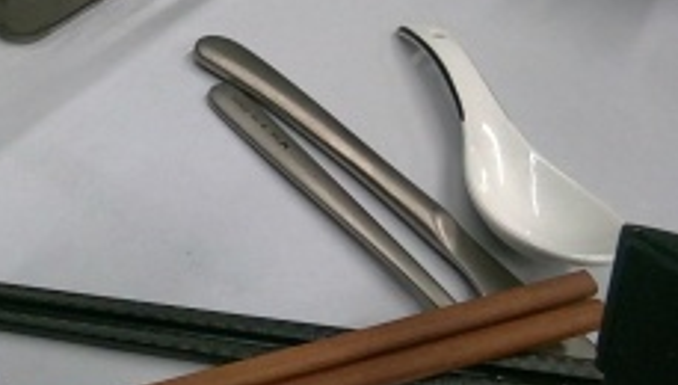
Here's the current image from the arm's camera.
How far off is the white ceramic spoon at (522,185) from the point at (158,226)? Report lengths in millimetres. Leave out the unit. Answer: 113
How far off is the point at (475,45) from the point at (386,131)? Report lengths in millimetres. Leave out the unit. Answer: 78
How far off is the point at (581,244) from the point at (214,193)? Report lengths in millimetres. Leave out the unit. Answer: 104
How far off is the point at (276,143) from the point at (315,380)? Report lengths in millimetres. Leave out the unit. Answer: 84
